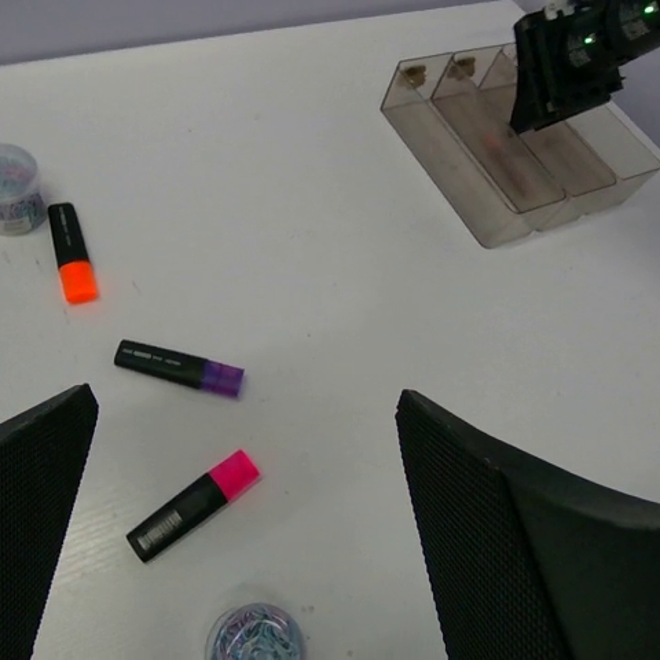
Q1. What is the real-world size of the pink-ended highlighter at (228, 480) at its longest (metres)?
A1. 0.104

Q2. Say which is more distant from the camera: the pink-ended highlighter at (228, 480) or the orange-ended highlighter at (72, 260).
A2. orange-ended highlighter

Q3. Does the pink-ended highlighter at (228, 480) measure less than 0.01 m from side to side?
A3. no

